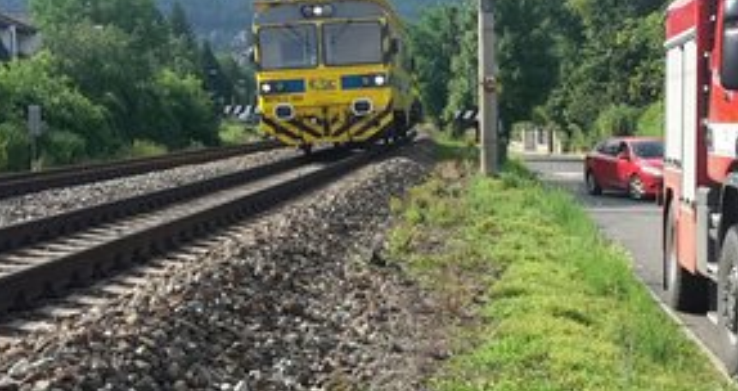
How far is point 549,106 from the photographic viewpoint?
74796 millimetres

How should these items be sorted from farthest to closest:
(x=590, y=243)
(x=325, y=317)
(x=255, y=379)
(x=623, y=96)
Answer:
1. (x=623, y=96)
2. (x=590, y=243)
3. (x=325, y=317)
4. (x=255, y=379)

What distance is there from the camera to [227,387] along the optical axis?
822 centimetres

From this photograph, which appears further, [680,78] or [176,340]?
[680,78]

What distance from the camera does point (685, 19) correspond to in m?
11.4

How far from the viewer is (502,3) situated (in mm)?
72472

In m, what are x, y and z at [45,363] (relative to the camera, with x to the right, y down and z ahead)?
(-1.82, 0.95, 7.60)

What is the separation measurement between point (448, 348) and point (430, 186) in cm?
1475

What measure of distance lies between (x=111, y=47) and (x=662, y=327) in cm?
4334

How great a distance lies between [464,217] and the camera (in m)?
19.3

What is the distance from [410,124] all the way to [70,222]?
2425cm

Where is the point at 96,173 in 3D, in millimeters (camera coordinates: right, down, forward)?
(-5424, -436, 26858)

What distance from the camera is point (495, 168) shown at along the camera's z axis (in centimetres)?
2637

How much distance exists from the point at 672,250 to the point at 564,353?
13.2 ft

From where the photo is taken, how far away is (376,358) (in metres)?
8.99

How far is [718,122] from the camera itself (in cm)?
978

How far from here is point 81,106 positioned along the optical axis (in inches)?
1652

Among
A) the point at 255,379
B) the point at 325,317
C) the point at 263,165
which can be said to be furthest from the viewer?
the point at 263,165

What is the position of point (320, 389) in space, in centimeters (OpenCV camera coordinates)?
(-29, 118, 808)

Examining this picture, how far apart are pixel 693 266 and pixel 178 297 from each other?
4251mm

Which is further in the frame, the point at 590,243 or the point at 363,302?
the point at 590,243

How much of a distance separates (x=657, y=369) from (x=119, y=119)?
134ft
